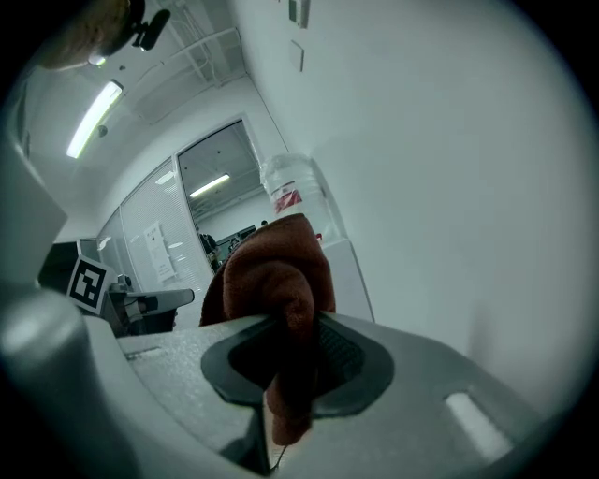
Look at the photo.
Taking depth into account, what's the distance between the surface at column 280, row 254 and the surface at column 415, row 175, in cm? 22.1 cm.
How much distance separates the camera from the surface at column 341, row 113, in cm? 24.7 cm.
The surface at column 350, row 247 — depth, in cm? 57.7 cm.
